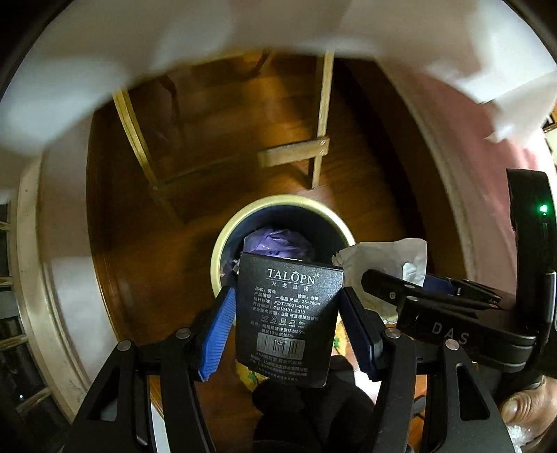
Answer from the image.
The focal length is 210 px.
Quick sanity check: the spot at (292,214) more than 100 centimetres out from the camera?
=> No
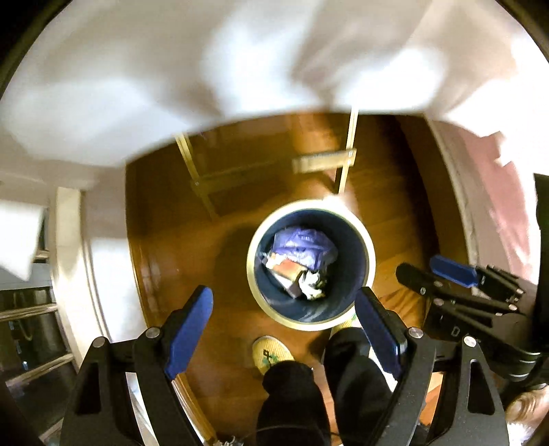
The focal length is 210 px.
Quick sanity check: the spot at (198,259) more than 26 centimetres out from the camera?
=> Yes
